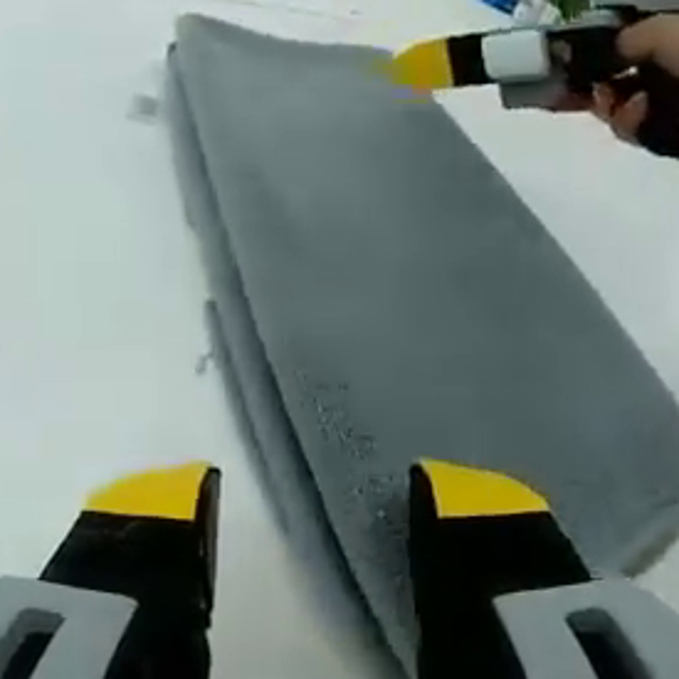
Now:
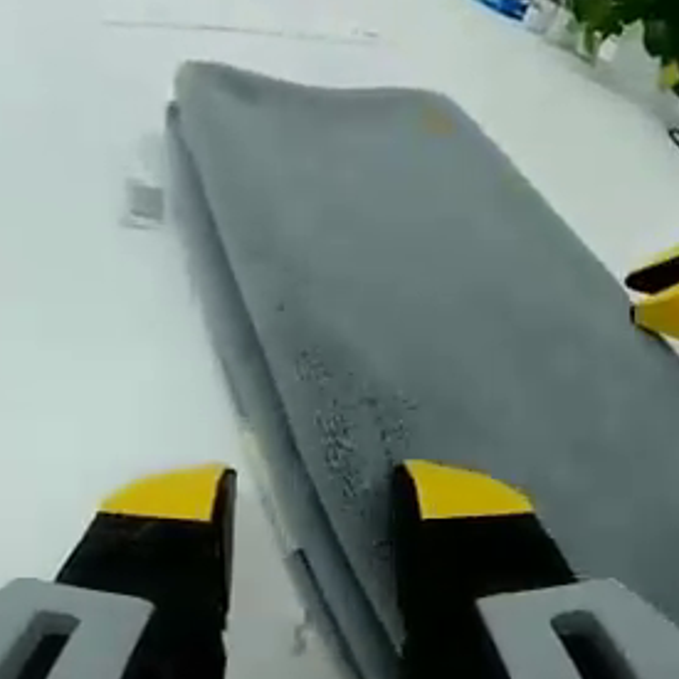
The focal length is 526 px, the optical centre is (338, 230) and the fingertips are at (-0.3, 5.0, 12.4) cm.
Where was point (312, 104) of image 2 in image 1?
[287, 52]
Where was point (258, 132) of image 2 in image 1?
[240, 65]
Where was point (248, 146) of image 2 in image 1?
[236, 87]
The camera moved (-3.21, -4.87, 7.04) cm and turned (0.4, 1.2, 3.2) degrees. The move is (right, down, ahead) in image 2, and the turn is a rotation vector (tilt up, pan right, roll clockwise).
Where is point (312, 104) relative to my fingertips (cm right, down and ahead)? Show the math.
Match in image 1: (287, 52)
Lens distortion: small
Without the rotation = (287, 52) rotated by (-0.4, -1.2, -3.2) degrees = (266, 59)
Disparity in x = 266 − 312 = -46 px
Pixels from centre = 266 − 338 = -72 px
Depth = (focal length × move right − pixels from centre × move ahead) / disparity = (526 × (-3.21) − (-72) × 7.04) / (-46) = (-1688.46 − (-506.88)) / (-46) = -1181.58 / (-46) = 25.7 cm
Right of the camera = (x − centre x) × depth / focal length = (312 − 338) × 25.7 / 526 = -1.3 cm
Down from the camera = (y − centre y) × depth / focal length = (104 − 230) × 25.7 / 526 = -6.2 cm
From the fingertips = (right, down, depth) − fingertips = (-1.3, -6.2, 25.7) − (-0.3, 5.0, 12.4) = (-1.0, -11.2, 13.3) cm
Between the fingers? no
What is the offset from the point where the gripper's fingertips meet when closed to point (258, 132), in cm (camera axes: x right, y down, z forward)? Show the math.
Match in image 1: (240, 65)
Lens distortion: too large to triangulate
Depth ≈ 22.9 cm
Right of the camera ≈ -3.6 cm
Down from the camera ≈ -4.4 cm
From the fingertips = (right, down, depth) − fingertips = (-3.6, -4.4, 22.9) − (-0.3, 5.0, 12.4) = (-3.3, -9.4, 10.5) cm
Between the fingers? no
